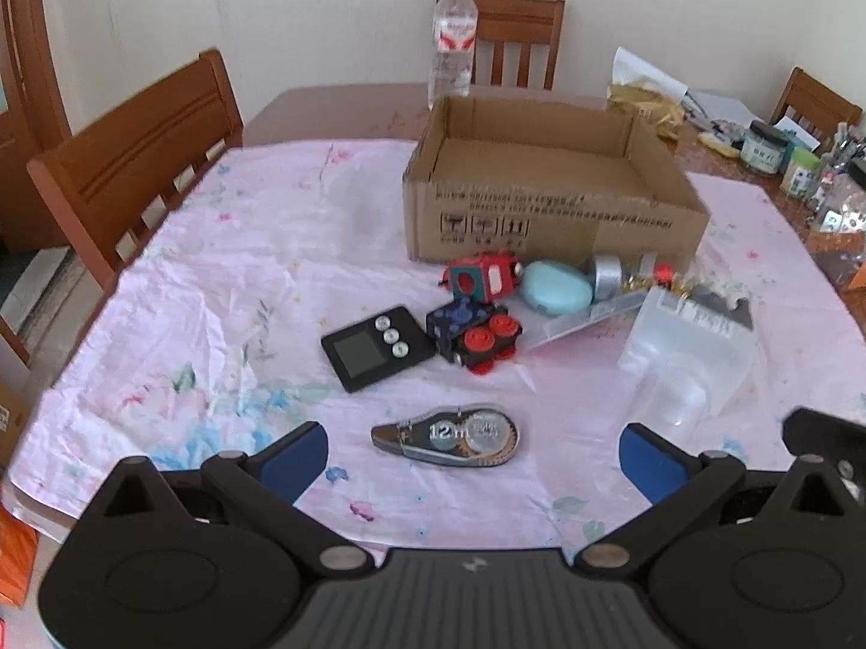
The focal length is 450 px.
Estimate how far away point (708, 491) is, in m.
0.076
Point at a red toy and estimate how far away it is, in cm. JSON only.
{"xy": [480, 278], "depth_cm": 30.4}
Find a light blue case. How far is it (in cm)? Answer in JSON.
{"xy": [555, 294], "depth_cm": 33.1}
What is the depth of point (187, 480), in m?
0.081
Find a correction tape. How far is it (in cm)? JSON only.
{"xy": [447, 435], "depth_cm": 25.5}
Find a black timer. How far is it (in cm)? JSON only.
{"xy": [375, 347], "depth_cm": 30.0}
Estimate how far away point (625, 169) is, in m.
0.509
